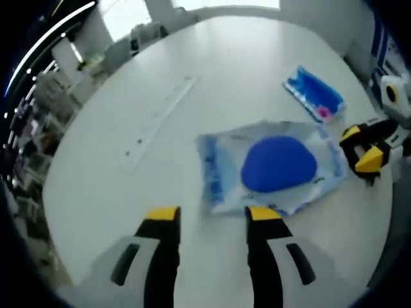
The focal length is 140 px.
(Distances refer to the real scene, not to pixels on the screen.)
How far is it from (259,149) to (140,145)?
19.8 centimetres

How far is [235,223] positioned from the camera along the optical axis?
144 mm

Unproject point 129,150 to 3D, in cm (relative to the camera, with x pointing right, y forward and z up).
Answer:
(-15.1, 22.2, 0.1)

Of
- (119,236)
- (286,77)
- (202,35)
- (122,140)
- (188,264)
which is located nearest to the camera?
(188,264)

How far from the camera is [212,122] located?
0.221m

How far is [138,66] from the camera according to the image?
0.446 m

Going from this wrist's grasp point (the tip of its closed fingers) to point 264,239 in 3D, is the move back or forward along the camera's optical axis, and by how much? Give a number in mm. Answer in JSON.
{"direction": "back", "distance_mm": 54}

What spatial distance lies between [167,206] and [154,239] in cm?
10.8

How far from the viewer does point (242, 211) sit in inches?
5.79

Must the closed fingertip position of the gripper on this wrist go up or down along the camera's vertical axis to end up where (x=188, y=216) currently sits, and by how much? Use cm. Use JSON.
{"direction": "down", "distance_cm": 3.2}

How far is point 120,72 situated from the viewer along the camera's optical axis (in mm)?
484

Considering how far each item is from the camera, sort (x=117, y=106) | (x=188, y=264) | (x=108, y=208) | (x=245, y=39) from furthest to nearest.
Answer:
1. (x=245, y=39)
2. (x=117, y=106)
3. (x=108, y=208)
4. (x=188, y=264)

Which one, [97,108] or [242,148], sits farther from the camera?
[97,108]

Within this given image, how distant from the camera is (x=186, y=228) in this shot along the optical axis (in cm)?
14.9

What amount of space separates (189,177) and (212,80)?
22.6 centimetres

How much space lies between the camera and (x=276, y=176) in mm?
151

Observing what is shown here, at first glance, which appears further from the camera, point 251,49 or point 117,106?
point 251,49

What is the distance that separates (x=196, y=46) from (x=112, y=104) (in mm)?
395

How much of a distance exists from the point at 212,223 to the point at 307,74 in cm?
32.3

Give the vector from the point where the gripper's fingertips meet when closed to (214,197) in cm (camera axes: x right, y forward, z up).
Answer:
(0.6, 2.5, -0.2)

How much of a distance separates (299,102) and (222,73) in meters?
0.192

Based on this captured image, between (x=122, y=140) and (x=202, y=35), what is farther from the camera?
(x=202, y=35)

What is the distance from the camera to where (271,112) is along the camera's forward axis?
0.708 feet

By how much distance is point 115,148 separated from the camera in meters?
0.231

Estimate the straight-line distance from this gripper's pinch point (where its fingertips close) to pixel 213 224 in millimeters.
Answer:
46

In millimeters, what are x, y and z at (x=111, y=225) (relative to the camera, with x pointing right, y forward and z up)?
(-166, 156, -125)

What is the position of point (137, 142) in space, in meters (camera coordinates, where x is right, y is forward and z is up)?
(-0.137, 0.228, 0.016)
